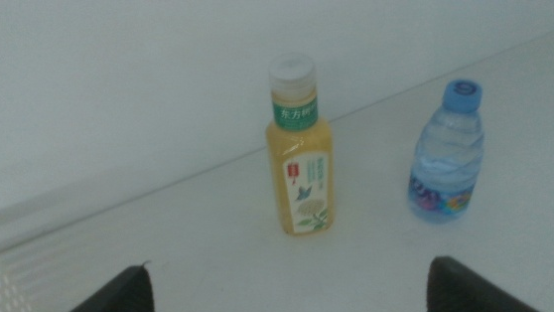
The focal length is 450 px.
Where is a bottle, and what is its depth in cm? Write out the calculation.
Location: (299, 130)
Edges: (268, 148), (331, 138)
Apparent size = sqrt((331 - 268)^2 + (148 - 138)^2) = 64 px
Physical size ≈ 5.9 cm
Depth = focal length * physical size / apparent size = 450 * 5.9 / 64 = 41.5 cm
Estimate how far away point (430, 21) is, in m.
0.59
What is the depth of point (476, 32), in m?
0.65
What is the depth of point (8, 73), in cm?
41.0
